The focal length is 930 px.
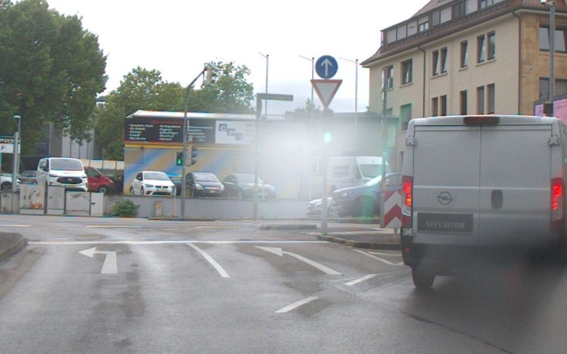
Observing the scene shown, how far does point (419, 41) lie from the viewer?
2623 inches

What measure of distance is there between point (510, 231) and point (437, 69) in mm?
56265

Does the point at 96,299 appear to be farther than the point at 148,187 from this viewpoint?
No

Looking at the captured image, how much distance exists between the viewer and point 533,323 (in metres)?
9.77

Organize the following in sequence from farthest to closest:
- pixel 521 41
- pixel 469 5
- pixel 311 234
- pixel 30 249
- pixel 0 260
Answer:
1. pixel 469 5
2. pixel 521 41
3. pixel 311 234
4. pixel 30 249
5. pixel 0 260

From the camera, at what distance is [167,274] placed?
13.1 meters

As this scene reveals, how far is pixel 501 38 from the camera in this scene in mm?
58279

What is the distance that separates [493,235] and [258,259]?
519 centimetres

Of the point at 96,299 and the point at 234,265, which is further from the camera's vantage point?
the point at 234,265

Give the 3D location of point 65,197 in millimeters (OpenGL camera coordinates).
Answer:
(-10435, -918, -44031)

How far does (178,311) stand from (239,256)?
21.6 ft

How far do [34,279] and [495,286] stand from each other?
5794mm

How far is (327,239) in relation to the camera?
20457 mm

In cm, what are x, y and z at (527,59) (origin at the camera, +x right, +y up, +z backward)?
(1436, 662, -5606)

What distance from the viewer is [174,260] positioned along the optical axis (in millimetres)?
15054

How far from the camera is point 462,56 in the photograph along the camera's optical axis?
205 feet

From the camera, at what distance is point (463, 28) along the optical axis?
61.3 metres

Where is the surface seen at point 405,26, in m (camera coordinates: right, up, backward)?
(9.05, 10.70, -70.10)

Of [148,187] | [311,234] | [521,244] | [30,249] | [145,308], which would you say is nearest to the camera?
[145,308]

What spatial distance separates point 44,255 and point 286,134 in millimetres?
49532

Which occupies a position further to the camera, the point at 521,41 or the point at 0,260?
the point at 521,41

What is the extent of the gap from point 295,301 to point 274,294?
707 mm

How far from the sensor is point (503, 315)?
433 inches
